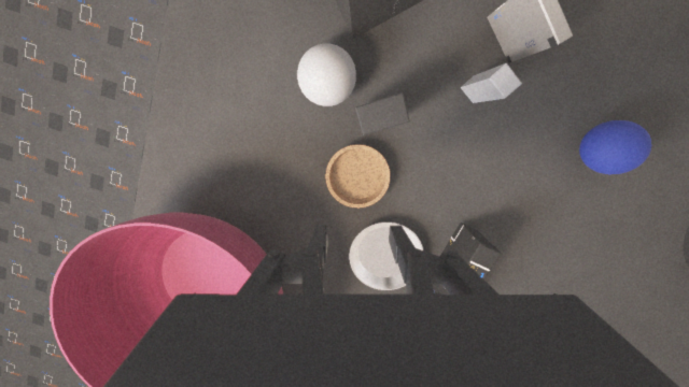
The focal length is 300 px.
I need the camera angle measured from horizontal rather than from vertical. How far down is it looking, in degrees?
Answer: 76°
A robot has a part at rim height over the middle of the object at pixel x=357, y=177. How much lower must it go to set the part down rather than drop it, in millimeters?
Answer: 10 millimeters
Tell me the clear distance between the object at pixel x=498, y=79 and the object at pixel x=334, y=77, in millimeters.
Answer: 82 millimeters
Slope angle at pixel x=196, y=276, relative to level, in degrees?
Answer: 0°
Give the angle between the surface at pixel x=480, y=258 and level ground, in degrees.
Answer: 1°
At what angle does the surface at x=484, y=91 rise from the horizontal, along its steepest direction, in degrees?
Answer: 90°
